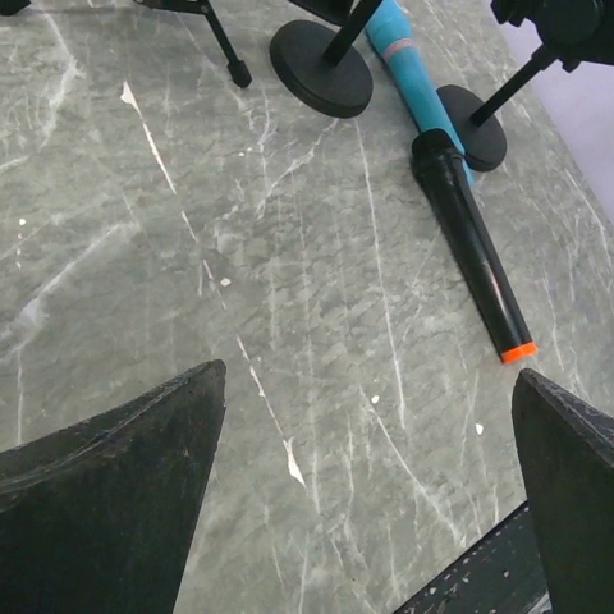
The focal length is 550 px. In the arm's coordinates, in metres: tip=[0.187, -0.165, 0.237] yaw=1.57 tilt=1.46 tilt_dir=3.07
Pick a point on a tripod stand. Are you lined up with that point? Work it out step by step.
Tripod stand: pixel (234, 64)
Spot straight below the gripper: (151, 513)
Error right in the picture ≈ -0.021 m (measured in the arm's xy plane; from this camera angle, the point appears right of the landing spot)
Error up in the picture ≈ 0.359 m
Picture right, in the arm's axes = (cos(yaw), sin(yaw)) = (cos(1.57), sin(1.57)) = (0.001, 1.000)
Picture up, in the arm's axes = (-sin(yaw), cos(yaw)) = (-1.000, 0.001)
Move = error right × picture right + error up × picture up = -0.021 × (0.001, 1.000) + 0.359 × (-1.000, 0.001) = (-0.359, -0.021) m
Goal = tip + move = (0.187, -0.165) + (-0.359, -0.021) = (-0.172, -0.186) m
Length of the move = √((-0.359)² + (-0.021)²) = 0.360 m
Lined up (within 0.02 m)? 0.360 ≥ 0.02, so no
